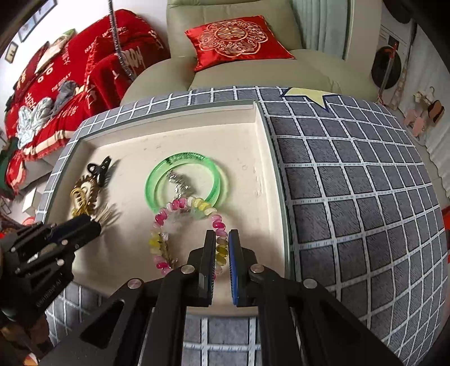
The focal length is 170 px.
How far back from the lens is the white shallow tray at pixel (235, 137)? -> 197 millimetres
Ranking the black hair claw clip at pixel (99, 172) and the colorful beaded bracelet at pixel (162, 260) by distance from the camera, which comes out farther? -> the black hair claw clip
